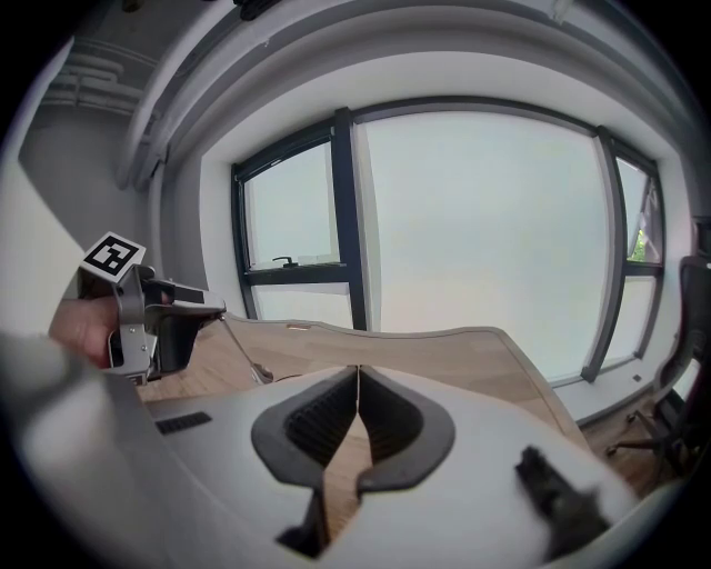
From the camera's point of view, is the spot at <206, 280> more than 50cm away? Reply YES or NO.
YES
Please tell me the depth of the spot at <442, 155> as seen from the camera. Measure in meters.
~0.661m
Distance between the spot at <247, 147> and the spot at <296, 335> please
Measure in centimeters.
~126.9cm
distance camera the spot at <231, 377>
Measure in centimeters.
~31.6cm
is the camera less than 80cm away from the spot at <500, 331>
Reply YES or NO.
YES
